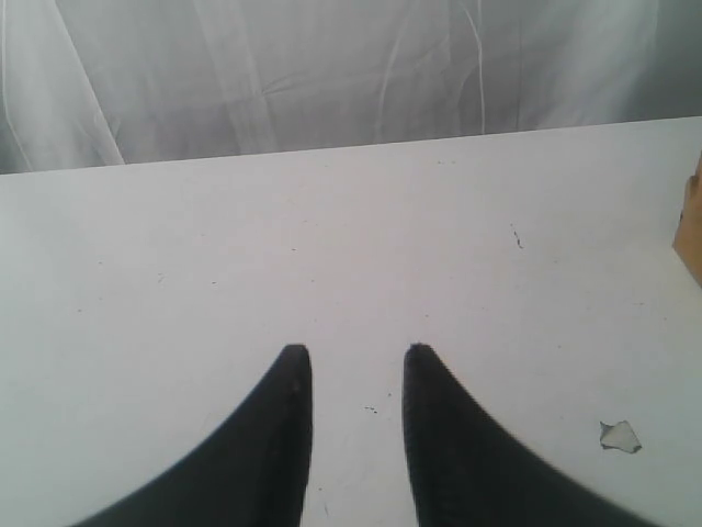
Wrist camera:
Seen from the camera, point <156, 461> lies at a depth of 12.8 in.
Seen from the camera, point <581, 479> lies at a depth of 11.2 in.
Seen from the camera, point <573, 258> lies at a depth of 18.0 in.
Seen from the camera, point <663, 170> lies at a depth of 22.4 in.
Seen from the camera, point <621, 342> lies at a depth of 14.5 in.
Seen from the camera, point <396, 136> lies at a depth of 32.0 in.
